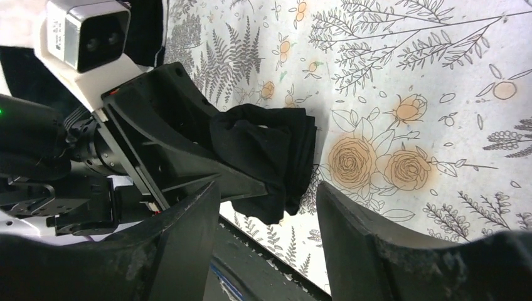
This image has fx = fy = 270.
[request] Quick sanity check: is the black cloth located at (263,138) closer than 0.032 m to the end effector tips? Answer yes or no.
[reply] No
